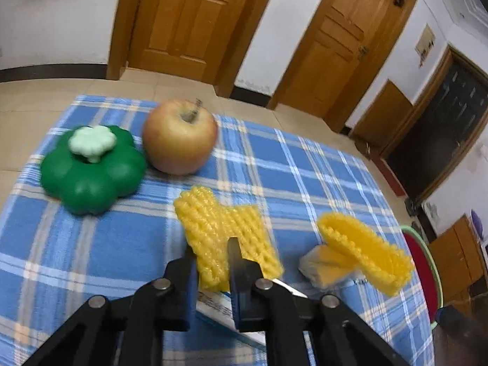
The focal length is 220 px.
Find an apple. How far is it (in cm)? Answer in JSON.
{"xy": [180, 132], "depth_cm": 16.4}
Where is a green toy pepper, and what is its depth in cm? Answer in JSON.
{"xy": [87, 187], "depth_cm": 13.5}
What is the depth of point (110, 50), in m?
1.168
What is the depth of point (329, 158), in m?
0.336
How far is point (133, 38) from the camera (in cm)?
134.6
